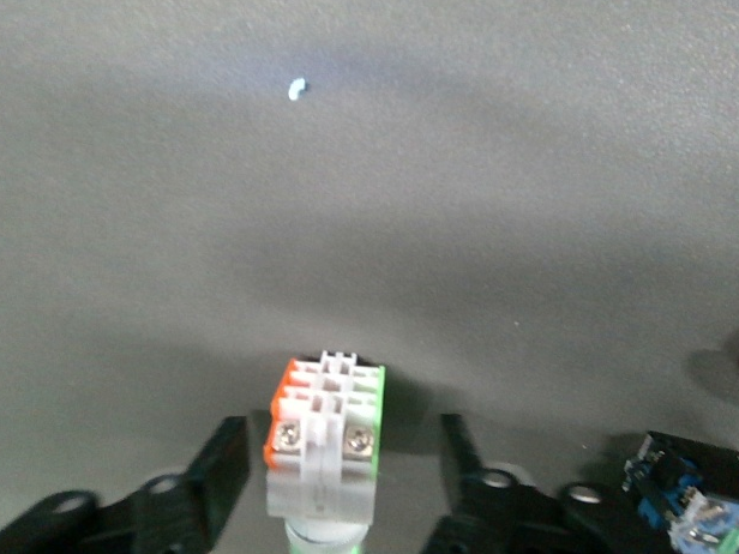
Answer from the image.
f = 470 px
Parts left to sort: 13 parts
Compute the depth of the spot at (163, 357) in camera coordinates. 155 mm
Determine whether the spot at (413, 518) is positioned farther from the camera than the spot at (308, 461). (yes/no) yes
I'd like the distance from the camera to the white green-faced button at (325, 432). 117 mm
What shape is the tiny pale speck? It is a small, slightly curved, elongated bit.
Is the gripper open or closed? The gripper is open, with its fingers apart.
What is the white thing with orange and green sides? An electrical switch contact block
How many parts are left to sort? 13 parts
